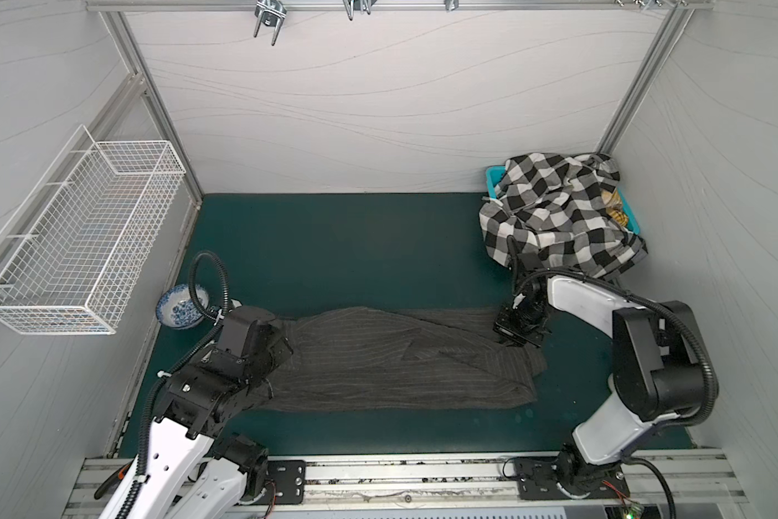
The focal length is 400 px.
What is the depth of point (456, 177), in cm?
125.3
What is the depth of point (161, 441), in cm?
45.9
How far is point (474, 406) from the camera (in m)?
0.837
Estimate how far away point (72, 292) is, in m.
0.656
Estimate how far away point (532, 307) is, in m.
0.771
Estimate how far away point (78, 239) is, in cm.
71.7
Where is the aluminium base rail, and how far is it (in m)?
(414, 482), 0.763 m
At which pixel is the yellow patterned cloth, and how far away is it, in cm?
(609, 199), 108.2 cm
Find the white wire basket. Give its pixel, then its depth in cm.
(65, 264), 68.7 cm
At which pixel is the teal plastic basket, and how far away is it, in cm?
(494, 175), 116.8 cm
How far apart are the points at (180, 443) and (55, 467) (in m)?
0.446
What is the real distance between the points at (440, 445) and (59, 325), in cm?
68.4
